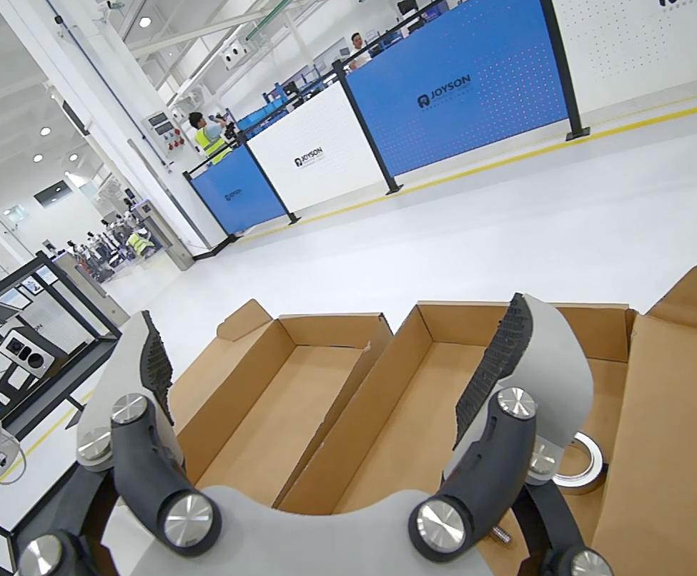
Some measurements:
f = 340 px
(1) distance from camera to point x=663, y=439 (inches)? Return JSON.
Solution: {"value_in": 8.7}
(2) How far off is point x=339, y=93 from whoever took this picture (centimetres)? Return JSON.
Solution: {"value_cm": 287.5}
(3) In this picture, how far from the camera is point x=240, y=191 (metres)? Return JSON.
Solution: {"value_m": 3.970}
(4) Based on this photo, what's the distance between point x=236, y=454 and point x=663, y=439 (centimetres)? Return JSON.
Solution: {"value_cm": 45.5}
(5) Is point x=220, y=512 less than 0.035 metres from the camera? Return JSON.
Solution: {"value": false}
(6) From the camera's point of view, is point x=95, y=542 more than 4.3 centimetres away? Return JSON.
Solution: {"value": true}
